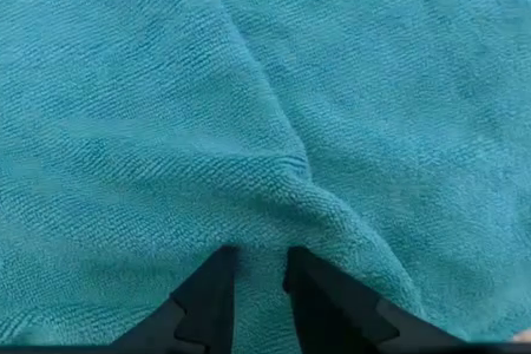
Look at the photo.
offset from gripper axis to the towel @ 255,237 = left 0.2 centimeters; up 0.6 centimeters
